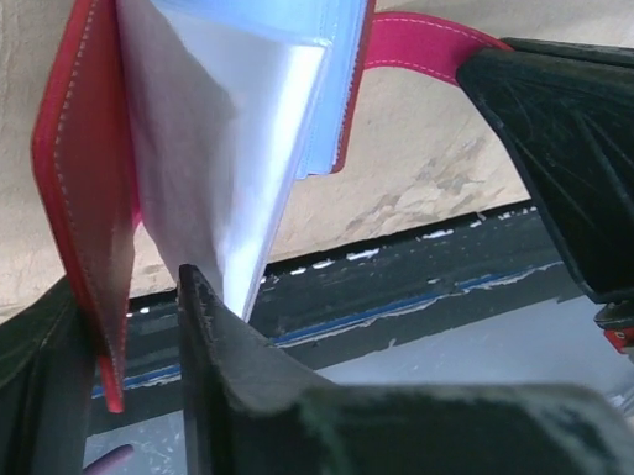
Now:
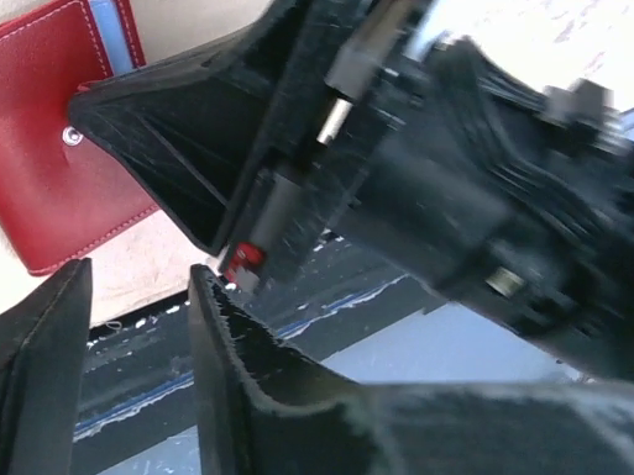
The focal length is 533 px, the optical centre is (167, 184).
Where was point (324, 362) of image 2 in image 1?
[430, 337]
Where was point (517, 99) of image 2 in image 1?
moved
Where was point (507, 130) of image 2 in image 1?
out of view
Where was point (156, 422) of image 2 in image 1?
hidden
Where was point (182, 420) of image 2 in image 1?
hidden
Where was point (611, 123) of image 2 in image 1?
out of view
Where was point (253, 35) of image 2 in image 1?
moved
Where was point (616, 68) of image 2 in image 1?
out of view
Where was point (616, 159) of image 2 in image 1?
out of view
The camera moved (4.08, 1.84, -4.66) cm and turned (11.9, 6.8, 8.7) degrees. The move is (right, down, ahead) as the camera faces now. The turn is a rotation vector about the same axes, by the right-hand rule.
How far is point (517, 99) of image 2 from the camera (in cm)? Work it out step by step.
Same point in image 1: it moved, so can't triangulate
Depth by eye ≈ 12.6 cm
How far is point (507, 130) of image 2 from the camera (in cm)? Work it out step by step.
Same point in image 1: out of view, so can't triangulate
Depth by eye ≈ 12.3 cm
